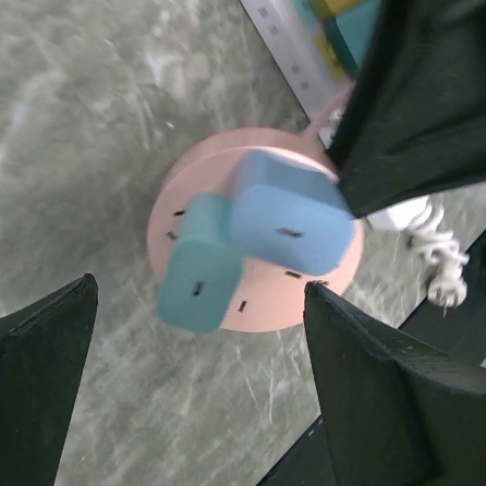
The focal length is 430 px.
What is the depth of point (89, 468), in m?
0.254
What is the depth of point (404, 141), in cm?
16.2
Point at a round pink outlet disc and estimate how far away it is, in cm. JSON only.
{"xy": [267, 302], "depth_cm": 19.5}
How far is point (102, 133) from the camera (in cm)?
24.7
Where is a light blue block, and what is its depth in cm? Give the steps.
Position in the image: (291, 220)
Endpoints: (231, 194), (352, 238)
Span in the image = sqrt((352 - 231)^2 + (238 - 194)^2) = 129 px
Physical span ≈ 4.4 cm
Depth = focal length * physical span / span in the image = 430 * 4.4 / 129 = 14.7 cm
